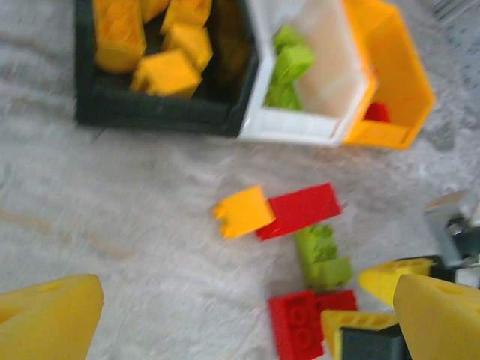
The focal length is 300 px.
### Looking at this photo directly, which side of the picture is the orange-yellow brick at (163,74) on, left or right?
left

### After a horizontal flip of the image, would the yellow lego at (244,213) sit on the right side of the orange-yellow brick at (163,74)?
no

